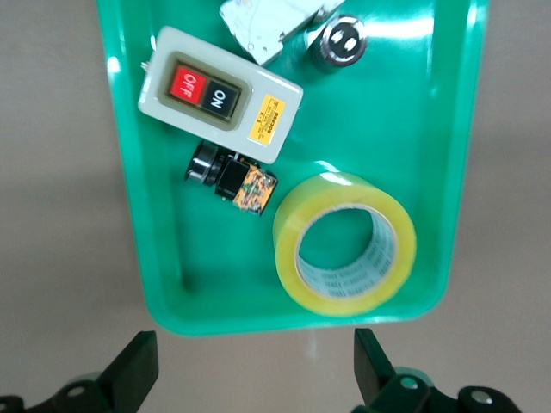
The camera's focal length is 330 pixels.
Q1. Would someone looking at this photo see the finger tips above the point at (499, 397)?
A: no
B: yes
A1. B

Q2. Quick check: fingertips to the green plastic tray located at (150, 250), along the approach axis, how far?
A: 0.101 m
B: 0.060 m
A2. A

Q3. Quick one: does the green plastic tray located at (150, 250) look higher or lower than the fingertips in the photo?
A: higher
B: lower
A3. A

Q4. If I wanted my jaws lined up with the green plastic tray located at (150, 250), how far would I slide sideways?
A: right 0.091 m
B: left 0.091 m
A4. B

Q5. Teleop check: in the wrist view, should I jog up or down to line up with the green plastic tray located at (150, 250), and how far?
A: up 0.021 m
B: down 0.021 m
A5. A

